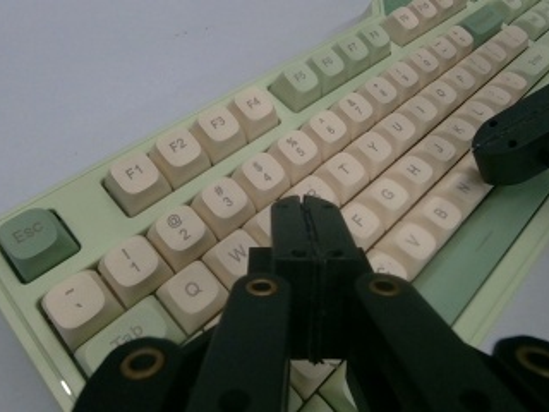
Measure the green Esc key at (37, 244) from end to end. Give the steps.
True size ≈ 1.9 cm
Edges: (19, 215), (52, 267)
Size in pixels = √((52 − 19)² + (267 − 215)²) = 62 px
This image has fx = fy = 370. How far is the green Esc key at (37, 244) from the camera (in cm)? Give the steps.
Depth = focal length × true size / size in pixels = 370 × 1.9 / 62 = 11.3 cm
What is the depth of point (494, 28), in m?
0.220
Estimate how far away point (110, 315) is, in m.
0.112
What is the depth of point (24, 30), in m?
0.230
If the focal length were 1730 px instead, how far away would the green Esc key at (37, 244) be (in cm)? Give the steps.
Depth = focal length × true size / size in pixels = 1730 × 1.9 / 62 = 53.0 cm
